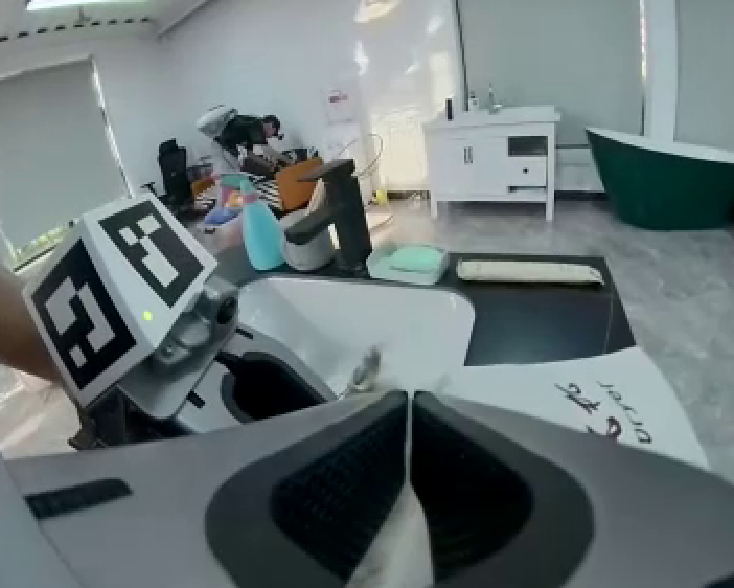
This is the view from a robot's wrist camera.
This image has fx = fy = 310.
**Say which is nearer to the lens: the surface at (218, 86) or the surface at (471, 44).**
The surface at (471, 44)

**in the picture how much farther away the surface at (297, 195) is than the surface at (521, 134)**
1.29 m

**Please determine how far apart the surface at (471, 44) and the surface at (521, 134) are.**
1.03 m

**Which one is more in the foreground, the surface at (199, 172) or the surface at (490, 151)?**
The surface at (490, 151)

**Not the pixel distance, the real one: how far is the surface at (490, 151) from the surface at (199, 172)?**
3.86 m

